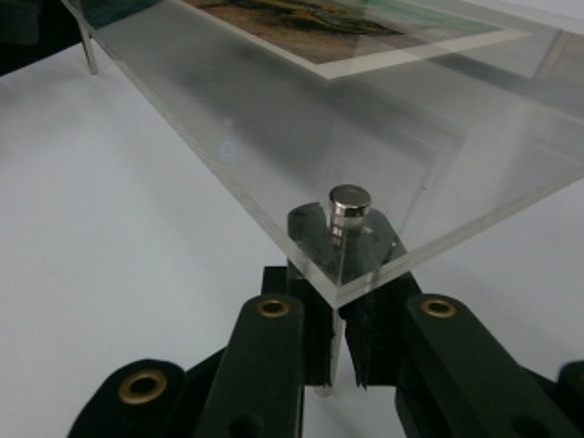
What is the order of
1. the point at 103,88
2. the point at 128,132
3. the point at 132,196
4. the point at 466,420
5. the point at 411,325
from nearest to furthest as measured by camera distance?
the point at 466,420
the point at 411,325
the point at 132,196
the point at 128,132
the point at 103,88

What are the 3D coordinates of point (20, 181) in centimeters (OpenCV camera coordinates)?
(-15.6, -2.2, 22.8)

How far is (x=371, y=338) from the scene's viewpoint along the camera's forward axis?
2.93 inches

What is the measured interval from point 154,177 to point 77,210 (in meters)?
0.041

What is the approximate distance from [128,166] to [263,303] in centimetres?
17.4

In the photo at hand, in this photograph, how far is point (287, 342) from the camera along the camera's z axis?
0.061 m

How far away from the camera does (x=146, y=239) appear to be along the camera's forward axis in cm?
17.8

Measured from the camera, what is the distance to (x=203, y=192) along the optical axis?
19.3 centimetres

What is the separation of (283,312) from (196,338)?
81mm

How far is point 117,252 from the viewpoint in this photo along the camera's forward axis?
0.579 feet

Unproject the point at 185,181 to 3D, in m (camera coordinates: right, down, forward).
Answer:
(-0.054, -0.019, 0.201)

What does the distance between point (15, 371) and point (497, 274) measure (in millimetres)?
176

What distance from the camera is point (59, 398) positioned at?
13.5 centimetres

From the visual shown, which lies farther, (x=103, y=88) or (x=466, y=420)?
(x=103, y=88)

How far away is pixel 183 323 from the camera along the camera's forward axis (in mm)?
146

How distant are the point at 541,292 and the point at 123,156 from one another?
212 millimetres

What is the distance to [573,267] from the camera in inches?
5.19

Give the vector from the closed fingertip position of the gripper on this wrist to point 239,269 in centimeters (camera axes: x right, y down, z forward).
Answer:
(-3.1, 1.3, 4.5)

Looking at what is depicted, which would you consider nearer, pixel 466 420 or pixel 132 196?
pixel 466 420

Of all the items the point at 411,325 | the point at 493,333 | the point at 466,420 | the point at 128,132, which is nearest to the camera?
the point at 466,420

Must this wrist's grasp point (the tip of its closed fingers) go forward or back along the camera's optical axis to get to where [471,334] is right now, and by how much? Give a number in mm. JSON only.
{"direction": "back", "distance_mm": 51}

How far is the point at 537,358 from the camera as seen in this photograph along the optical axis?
0.115m

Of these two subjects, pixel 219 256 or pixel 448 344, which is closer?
pixel 448 344

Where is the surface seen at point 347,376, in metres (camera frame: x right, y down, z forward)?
(0.015, 0.043, 0.108)

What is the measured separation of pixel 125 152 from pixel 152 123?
2.8cm

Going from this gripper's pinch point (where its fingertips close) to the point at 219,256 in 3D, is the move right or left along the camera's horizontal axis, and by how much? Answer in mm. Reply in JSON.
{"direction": "left", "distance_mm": 40}

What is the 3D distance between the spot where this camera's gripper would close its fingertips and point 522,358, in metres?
0.068
